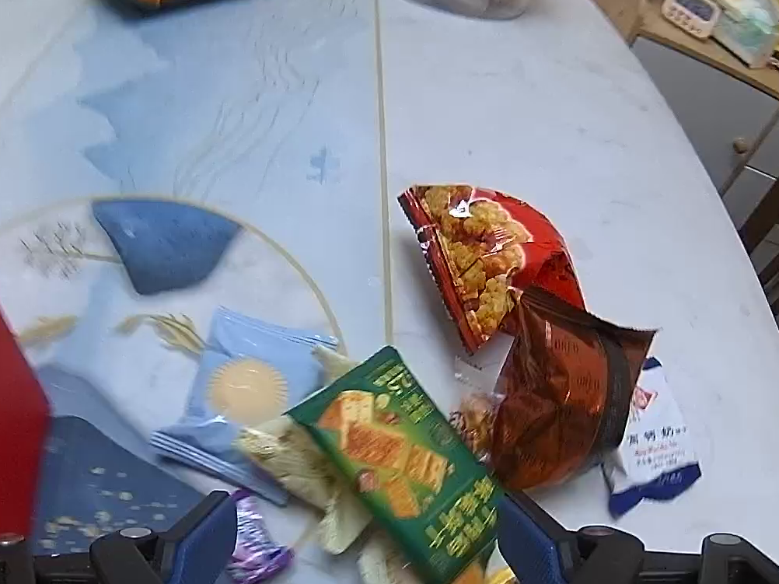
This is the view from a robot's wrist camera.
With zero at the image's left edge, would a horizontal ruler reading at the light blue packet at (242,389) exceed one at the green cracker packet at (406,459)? no
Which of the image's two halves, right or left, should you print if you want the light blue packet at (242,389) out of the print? right
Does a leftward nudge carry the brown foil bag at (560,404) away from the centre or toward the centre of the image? toward the centre
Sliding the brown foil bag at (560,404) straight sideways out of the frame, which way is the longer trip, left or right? left
